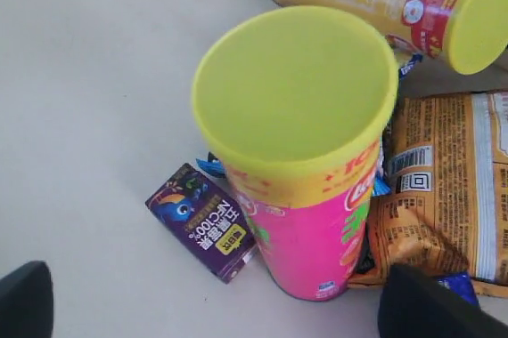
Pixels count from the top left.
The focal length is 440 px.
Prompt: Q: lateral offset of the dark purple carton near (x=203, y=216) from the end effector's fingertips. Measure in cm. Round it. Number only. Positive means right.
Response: -1

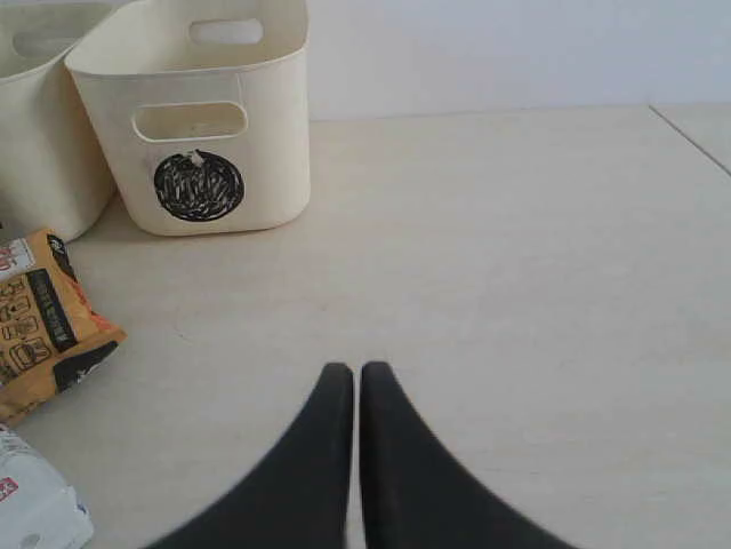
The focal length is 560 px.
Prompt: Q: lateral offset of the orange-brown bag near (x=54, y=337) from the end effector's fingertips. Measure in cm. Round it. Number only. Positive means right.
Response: -17

